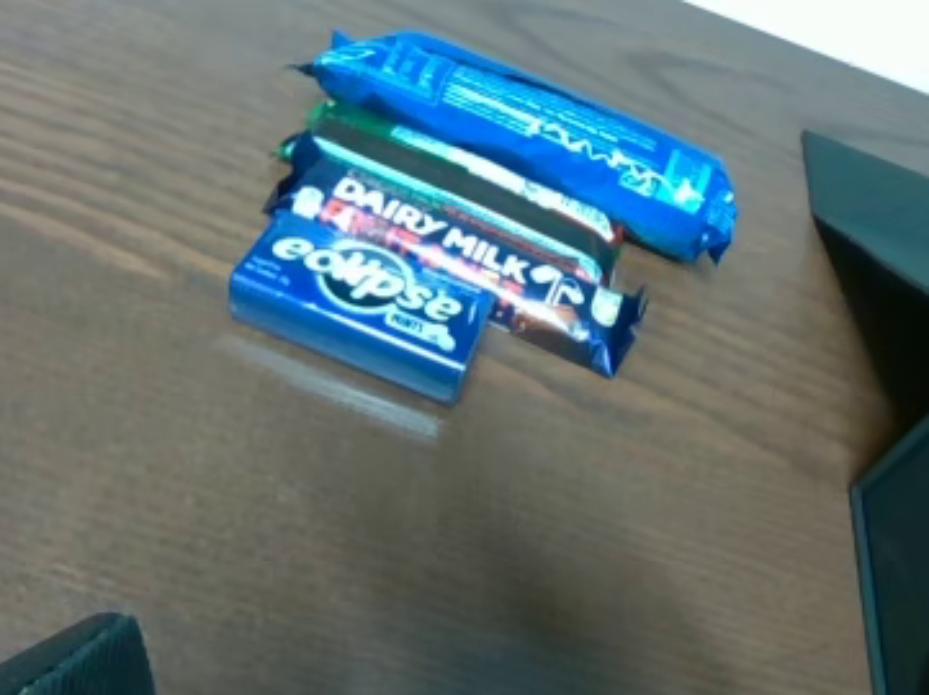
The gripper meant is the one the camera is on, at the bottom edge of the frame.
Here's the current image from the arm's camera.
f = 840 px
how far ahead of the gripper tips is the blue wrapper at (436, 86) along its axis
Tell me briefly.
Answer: The blue wrapper at (436, 86) is 26.7cm ahead.
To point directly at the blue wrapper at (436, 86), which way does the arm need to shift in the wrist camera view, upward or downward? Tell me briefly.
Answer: The answer is up.
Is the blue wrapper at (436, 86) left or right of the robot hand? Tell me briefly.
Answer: Left, as far as I can tell.
